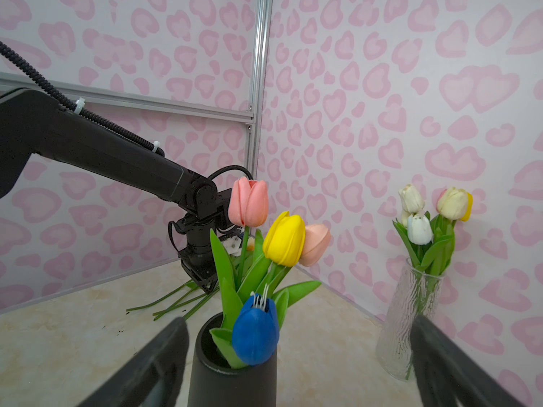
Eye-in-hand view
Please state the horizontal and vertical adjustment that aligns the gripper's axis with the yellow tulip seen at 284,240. Aligning the claw with the yellow tulip seen at 284,240 in gripper coordinates takes 10 mm left and 42 mm down.
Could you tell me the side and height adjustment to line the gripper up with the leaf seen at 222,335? 53 mm left and 77 mm down, then it's aligned.
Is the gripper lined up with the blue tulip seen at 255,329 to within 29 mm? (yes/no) no
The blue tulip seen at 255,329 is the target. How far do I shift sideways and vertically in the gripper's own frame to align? The sideways and vertical offset from the gripper's axis to the blue tulip seen at 255,329 is 26 mm left and 56 mm down.
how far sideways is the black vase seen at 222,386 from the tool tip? Approximately 57 mm left.
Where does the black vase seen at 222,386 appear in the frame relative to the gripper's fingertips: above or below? The black vase seen at 222,386 appears below the gripper's fingertips in the frame.
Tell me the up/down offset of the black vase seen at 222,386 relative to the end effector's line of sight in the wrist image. Roughly 123 mm down.
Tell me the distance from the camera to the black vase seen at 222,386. The depth is 188 mm.
